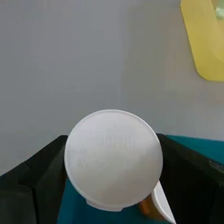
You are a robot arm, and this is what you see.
### How much jaw opening does the white cap at column 114, row 158 require (centimeters)?
4.4

